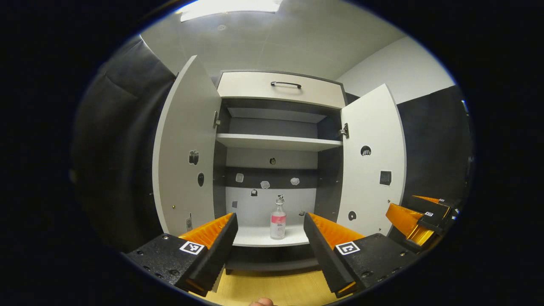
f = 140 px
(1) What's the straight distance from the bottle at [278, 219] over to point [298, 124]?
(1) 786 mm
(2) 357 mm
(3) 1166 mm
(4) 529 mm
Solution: 4
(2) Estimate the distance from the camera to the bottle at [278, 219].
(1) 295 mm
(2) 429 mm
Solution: 2
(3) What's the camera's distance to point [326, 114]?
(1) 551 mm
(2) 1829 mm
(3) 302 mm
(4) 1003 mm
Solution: 1
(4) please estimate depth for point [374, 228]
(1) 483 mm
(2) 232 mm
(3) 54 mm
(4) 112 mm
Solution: 2
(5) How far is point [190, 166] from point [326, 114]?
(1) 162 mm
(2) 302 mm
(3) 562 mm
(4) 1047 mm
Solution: 3
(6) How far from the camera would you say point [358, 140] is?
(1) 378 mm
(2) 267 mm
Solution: 1
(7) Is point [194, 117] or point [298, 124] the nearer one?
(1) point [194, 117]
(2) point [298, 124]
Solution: 1
